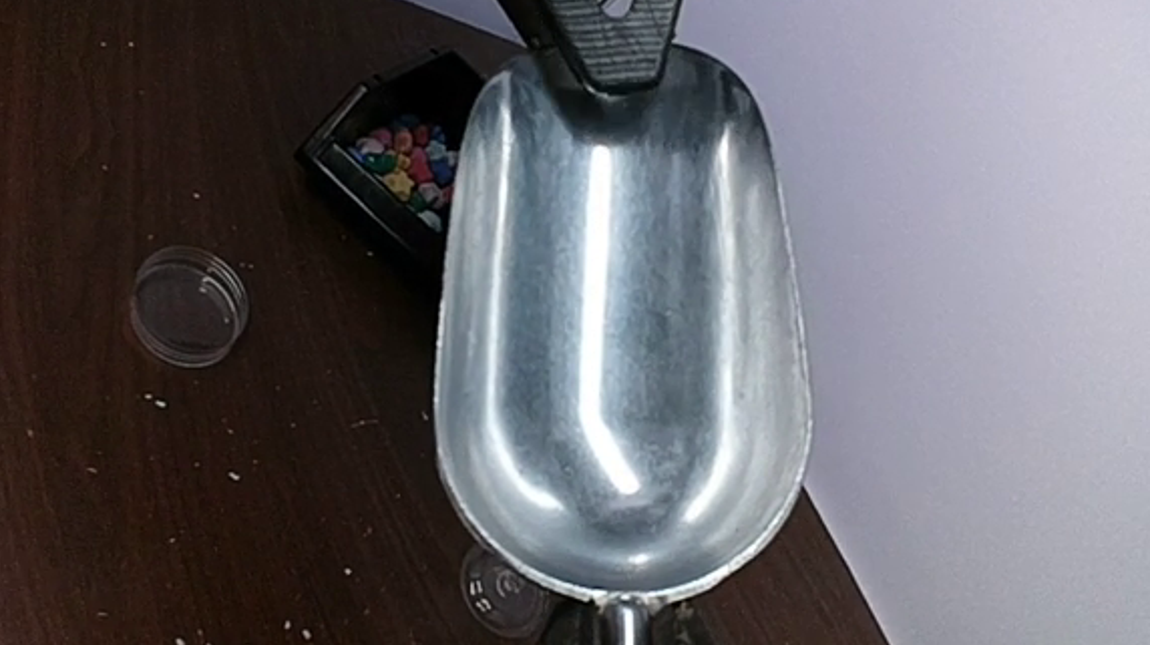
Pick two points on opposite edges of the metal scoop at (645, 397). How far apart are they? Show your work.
Real span: about 6.0 cm
Edge pixels: (437, 409), (808, 389)
Span in the image = sqrt((808 - 437)^2 + (409 - 389)^2) = 372 px
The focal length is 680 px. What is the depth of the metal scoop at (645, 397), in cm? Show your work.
Depth = focal length * real span / span in the image = 680 * 6.0 / 372 = 11.0 cm
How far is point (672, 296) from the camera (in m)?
0.129
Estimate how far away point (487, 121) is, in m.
0.133
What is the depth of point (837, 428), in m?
0.675
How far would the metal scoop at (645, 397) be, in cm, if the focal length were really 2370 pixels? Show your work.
Depth = focal length * real span / span in the image = 2370 * 6.0 / 372 = 38.2 cm
